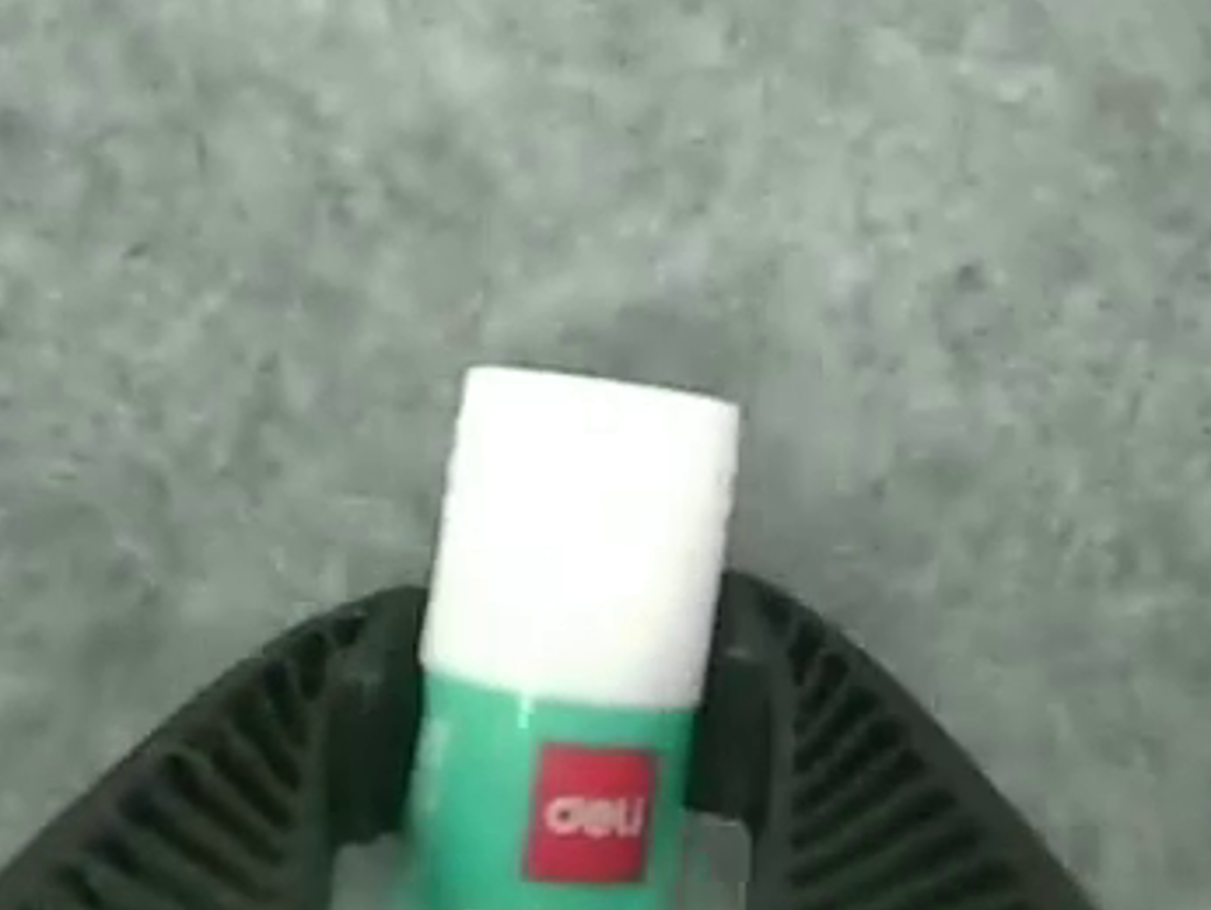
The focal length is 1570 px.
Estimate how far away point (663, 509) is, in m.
0.10
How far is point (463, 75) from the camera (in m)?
0.12
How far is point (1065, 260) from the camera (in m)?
0.13
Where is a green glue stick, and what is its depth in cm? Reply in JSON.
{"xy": [586, 502], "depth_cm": 10.3}
